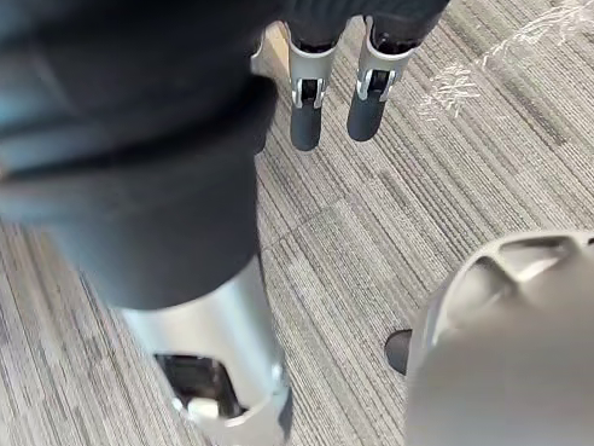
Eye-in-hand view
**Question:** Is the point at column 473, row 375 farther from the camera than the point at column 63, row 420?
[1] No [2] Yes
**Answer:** 1

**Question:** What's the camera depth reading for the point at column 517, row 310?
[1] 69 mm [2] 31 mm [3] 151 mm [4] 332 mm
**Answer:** 3

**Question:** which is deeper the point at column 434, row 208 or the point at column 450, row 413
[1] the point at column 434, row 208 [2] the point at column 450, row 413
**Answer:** 1

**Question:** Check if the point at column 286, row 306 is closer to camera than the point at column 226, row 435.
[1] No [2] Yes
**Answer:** 1

